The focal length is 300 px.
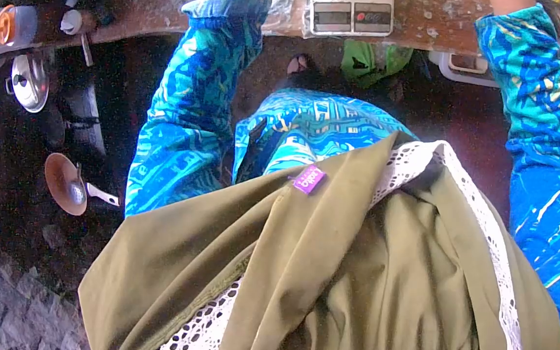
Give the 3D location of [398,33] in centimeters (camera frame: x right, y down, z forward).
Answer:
(22.0, -26.8, 49.7)

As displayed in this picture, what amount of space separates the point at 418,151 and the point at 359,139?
0.325 ft

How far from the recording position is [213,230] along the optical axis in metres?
0.190

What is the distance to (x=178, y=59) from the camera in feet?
0.904

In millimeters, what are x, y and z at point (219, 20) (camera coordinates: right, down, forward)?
(-60, -136, 244)

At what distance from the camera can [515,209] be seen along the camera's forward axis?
0.237 metres

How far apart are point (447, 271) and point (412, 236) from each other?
0.035 metres

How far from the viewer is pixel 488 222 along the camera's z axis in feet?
0.586

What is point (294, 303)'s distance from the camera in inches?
5.85

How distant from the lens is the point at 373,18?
0.476 meters

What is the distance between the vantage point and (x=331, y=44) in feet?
3.661

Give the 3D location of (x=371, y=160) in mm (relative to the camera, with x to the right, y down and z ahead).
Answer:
(66, -10, 209)

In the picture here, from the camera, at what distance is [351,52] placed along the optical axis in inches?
38.03

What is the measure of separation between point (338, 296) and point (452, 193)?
12.4 centimetres

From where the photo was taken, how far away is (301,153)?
0.911 ft

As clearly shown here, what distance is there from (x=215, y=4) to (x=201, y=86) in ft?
0.267
